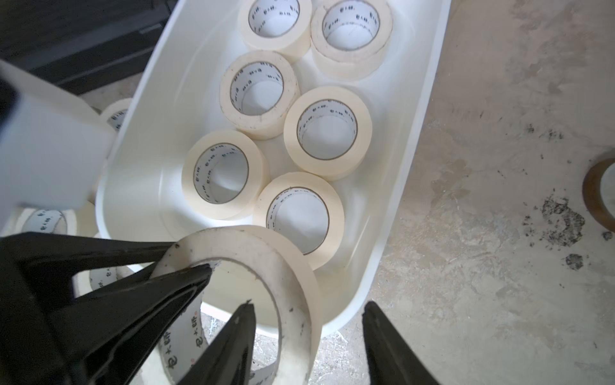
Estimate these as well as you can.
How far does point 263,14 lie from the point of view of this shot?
around 359 millimeters
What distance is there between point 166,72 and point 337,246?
around 307 millimeters
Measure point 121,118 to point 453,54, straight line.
around 524 millimeters
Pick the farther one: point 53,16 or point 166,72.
point 53,16
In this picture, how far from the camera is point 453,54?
around 322 millimeters
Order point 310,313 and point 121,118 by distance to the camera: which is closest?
point 310,313
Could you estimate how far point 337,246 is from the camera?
around 258 millimeters
